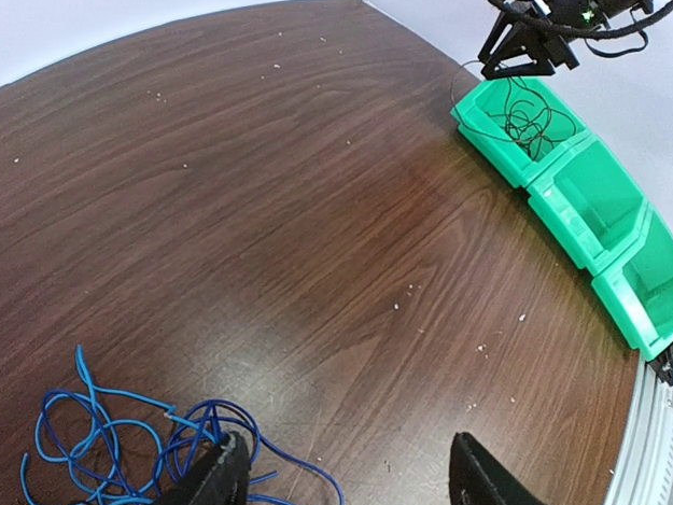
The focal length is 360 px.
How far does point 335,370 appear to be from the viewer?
8.45 inches

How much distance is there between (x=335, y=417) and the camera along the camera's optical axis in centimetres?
19.9

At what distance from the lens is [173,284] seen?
21.1 centimetres

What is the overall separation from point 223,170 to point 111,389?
0.176m

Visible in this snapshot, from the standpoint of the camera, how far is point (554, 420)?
23.8 centimetres

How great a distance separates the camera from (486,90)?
37.3cm

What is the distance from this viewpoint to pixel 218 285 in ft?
0.722

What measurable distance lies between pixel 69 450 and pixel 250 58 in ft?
1.294

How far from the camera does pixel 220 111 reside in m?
0.302

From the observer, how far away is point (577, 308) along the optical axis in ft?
1.028

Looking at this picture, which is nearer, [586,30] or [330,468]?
[330,468]

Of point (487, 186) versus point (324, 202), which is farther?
point (487, 186)

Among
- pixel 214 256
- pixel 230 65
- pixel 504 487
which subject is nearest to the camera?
pixel 504 487

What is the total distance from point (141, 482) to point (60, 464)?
4.9cm

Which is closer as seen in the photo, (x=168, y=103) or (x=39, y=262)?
(x=39, y=262)

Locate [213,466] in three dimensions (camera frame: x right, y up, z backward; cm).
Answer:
(-2.9, -4.9, -7.1)

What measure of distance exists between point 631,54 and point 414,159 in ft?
1.422

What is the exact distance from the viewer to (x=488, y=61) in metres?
0.332

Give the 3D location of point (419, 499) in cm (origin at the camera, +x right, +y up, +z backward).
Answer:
(5.0, -15.2, -18.4)

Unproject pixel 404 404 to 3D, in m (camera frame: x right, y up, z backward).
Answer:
(0.043, -0.097, -0.215)

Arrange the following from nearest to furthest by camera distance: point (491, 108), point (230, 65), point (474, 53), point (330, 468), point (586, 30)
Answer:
point (330, 468) → point (586, 30) → point (230, 65) → point (491, 108) → point (474, 53)

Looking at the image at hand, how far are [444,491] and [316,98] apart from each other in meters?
0.361

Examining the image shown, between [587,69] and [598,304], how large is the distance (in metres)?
0.386
